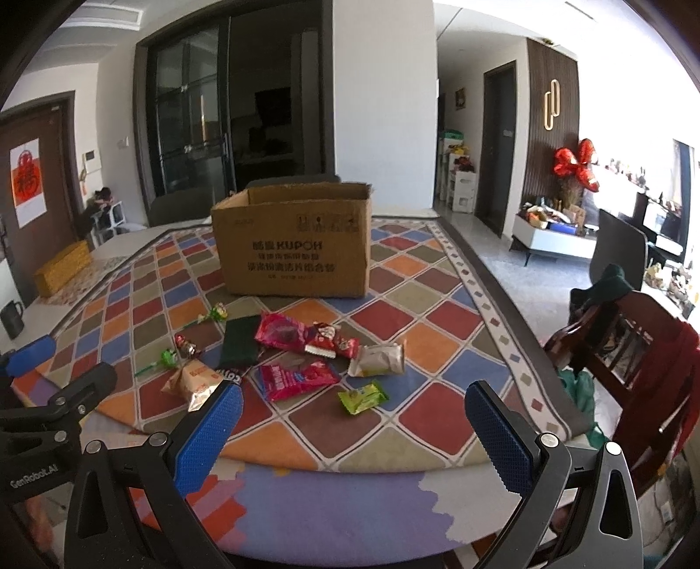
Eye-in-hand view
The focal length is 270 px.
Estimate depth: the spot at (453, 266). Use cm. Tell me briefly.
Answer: From the viewpoint of this photo, the spot at (453, 266) is 49.9cm away.
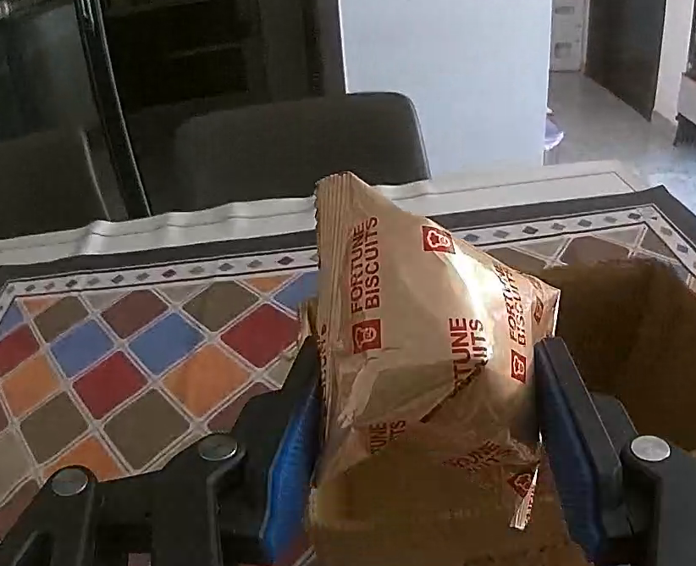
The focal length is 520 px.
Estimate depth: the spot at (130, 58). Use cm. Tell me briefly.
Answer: From the viewpoint of this photo, the spot at (130, 58) is 299.6cm away.
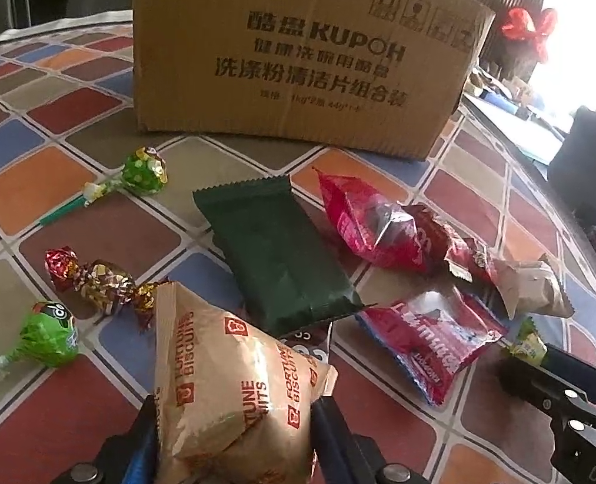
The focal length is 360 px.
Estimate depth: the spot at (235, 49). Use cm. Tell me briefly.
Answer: From the viewpoint of this photo, the spot at (235, 49) is 19.8cm away.
